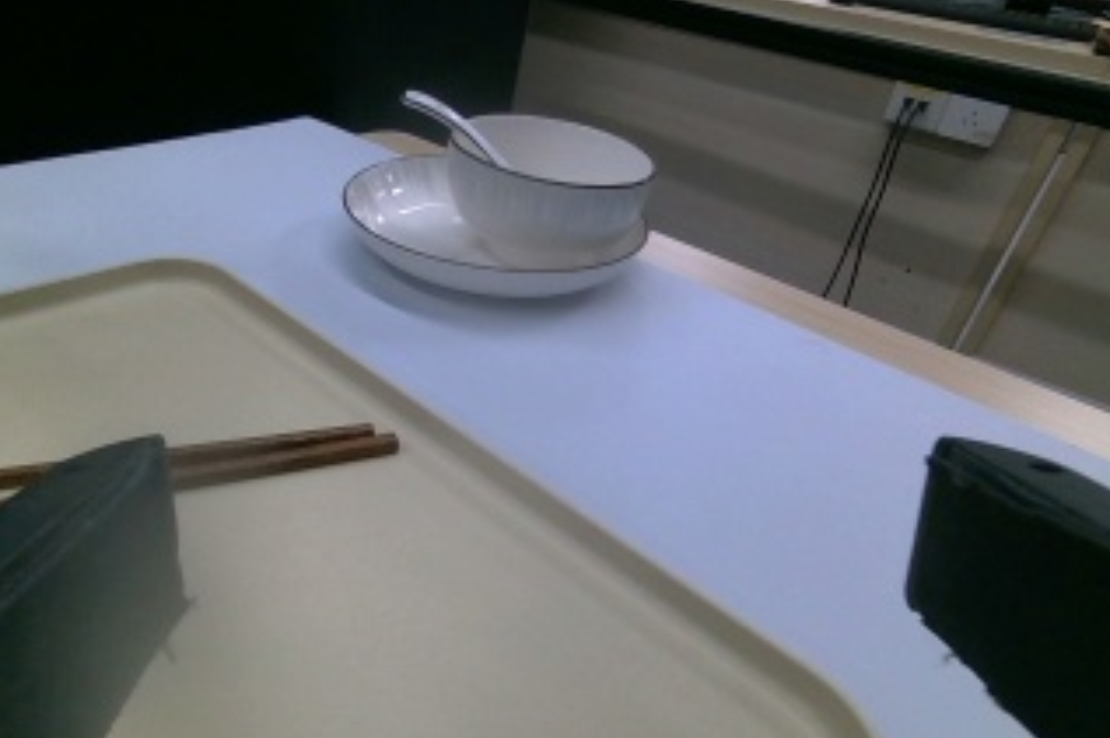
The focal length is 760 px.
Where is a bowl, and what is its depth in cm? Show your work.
Position in the image: (562, 201)
Edges: (450, 173), (645, 193)
Span in pixels = sqrt((645 - 450)**2 + (193 - 173)**2) = 196 px
Real span ~ 10.2 cm
Distance = focal length * real span / span in pixels = 760 * 10.2 / 196 = 39.6 cm
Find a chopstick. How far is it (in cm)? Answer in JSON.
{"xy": [211, 463], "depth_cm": 27.3}
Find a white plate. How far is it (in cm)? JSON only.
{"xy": [467, 271], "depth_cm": 38.0}
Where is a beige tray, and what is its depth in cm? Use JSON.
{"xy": [442, 669], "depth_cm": 21.7}
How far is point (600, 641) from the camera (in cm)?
23.1
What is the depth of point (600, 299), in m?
0.43
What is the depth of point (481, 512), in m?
0.27
